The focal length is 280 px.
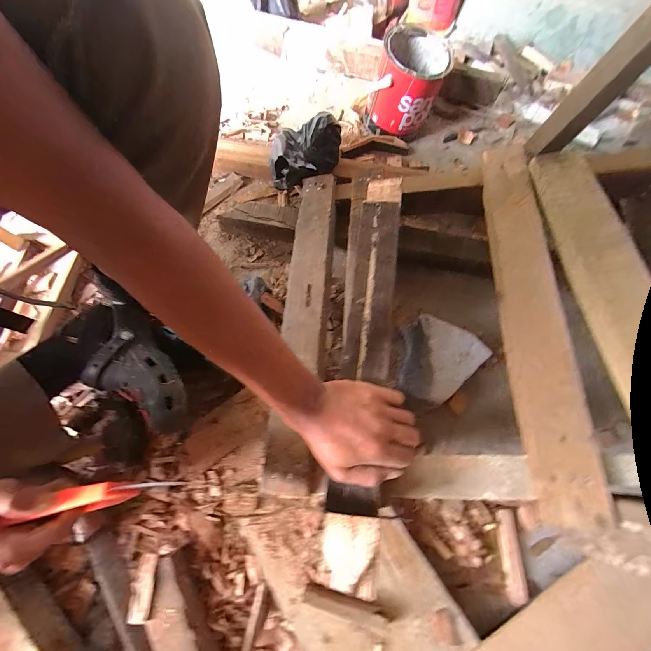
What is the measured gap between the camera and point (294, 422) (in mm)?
294

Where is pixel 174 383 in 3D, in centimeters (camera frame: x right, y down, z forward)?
(-22.2, 8.5, 41.6)

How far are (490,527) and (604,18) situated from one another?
4.047 feet

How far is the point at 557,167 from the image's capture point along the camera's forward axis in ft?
1.36

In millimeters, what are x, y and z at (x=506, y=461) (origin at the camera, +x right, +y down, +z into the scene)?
(203, 153, 318)

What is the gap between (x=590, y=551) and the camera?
287 millimetres

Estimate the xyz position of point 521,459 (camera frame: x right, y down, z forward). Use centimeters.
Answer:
(21.9, 14.9, 31.6)

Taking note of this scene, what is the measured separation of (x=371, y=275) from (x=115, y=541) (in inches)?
21.21

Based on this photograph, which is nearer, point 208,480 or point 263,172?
point 208,480

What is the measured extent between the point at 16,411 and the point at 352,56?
3.495 feet

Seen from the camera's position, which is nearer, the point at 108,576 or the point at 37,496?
the point at 37,496

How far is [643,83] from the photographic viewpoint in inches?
28.11

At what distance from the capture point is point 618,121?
0.75 meters

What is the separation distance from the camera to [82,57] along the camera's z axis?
22.8 centimetres

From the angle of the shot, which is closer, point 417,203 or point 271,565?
point 271,565

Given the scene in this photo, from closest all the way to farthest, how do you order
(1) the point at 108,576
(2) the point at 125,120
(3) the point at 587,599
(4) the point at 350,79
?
(2) the point at 125,120 < (3) the point at 587,599 < (1) the point at 108,576 < (4) the point at 350,79

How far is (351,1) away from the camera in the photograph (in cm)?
99.5

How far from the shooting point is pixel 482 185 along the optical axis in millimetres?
460

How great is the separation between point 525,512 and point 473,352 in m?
0.24

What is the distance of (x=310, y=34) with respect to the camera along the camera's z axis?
0.79 m

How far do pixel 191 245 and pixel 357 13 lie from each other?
46.61 inches

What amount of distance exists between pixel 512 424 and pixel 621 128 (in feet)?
2.74

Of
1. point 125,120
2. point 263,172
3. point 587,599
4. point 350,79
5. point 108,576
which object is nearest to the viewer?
point 125,120
